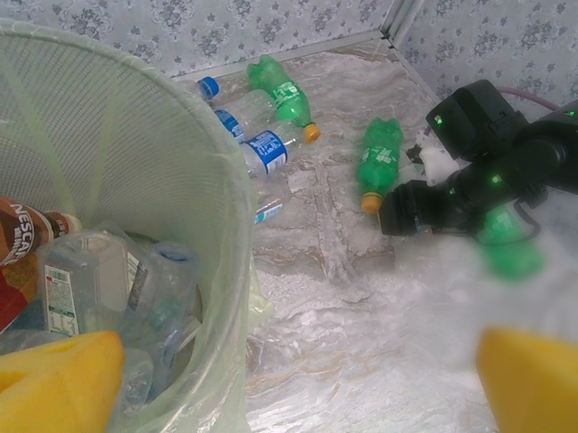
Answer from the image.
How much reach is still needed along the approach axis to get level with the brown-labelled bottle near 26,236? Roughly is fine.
18 cm
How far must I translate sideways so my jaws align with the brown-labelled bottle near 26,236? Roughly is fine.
22 cm to the left
